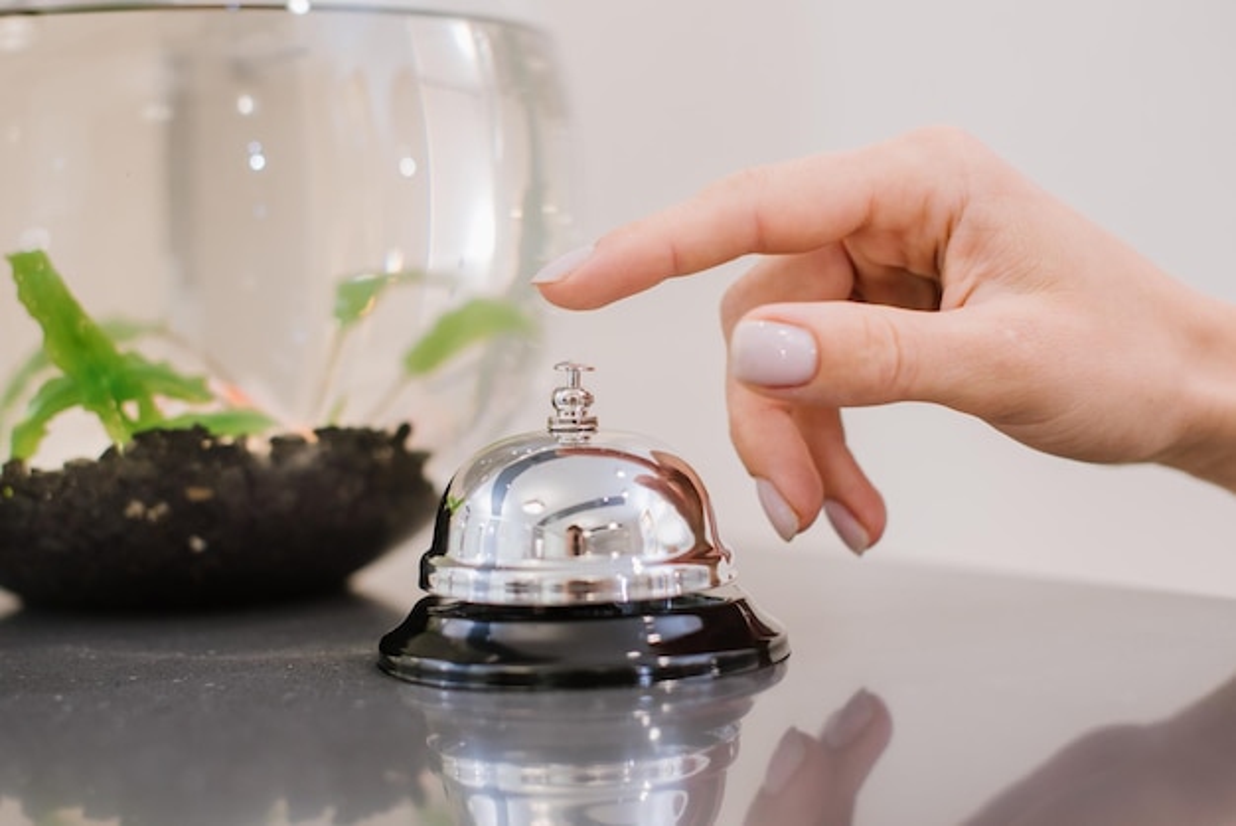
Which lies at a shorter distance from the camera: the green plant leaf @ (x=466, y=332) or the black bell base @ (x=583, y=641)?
the black bell base
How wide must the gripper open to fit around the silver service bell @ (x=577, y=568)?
around 66 mm
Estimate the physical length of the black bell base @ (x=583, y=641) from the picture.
around 83 mm
